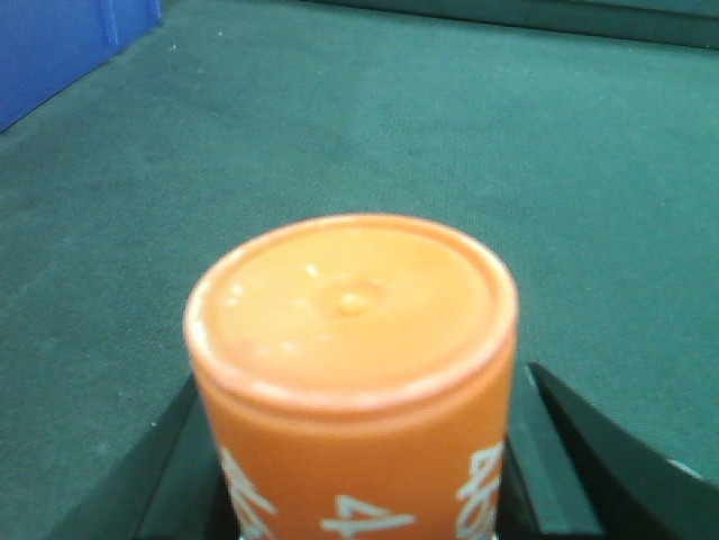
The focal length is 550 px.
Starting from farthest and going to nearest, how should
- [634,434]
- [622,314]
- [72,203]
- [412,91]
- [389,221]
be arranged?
[412,91]
[72,203]
[622,314]
[634,434]
[389,221]

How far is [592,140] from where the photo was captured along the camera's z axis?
1.704ft

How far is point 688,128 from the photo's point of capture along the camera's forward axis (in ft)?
1.818

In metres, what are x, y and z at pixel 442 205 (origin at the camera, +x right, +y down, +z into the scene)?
(0.062, -0.034, 0.416)

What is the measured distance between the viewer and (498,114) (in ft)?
1.801

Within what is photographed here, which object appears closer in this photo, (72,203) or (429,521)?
(429,521)

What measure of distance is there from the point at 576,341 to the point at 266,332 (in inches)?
11.05

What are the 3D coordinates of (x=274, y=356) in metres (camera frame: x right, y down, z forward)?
(-0.011, 0.013, 0.069)

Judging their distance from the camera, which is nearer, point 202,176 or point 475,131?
point 202,176

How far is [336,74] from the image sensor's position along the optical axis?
59.4 centimetres

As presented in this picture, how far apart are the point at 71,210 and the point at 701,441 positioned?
0.389 meters

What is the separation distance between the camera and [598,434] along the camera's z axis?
79mm

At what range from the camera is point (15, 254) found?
0.335 meters

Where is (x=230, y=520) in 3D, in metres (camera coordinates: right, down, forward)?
(-0.018, 0.038, 0.078)

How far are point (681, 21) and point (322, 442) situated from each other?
2.725 ft

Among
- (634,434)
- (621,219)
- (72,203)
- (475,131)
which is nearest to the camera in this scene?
(634,434)

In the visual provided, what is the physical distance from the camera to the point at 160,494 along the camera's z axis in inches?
2.78

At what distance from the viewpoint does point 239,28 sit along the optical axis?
67.7cm

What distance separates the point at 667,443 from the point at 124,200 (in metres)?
0.355

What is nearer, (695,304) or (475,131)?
(695,304)

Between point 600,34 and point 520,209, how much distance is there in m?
0.451

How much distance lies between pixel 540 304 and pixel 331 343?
0.291 metres

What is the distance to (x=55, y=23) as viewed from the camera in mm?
479
